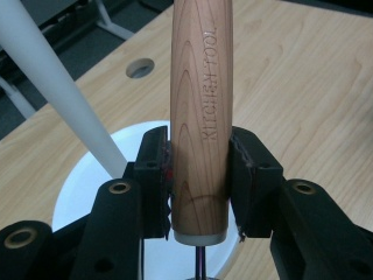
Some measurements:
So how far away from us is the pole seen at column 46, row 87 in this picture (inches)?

Around 5.1 inches.

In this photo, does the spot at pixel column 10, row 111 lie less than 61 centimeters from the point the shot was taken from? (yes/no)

No.

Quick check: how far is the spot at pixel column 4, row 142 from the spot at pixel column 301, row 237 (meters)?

Around 0.430 meters.

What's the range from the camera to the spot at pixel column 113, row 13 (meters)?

Around 1.629 meters.

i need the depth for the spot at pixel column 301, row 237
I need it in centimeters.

Around 6.1 centimeters.

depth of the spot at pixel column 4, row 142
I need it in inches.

Around 14.4 inches.

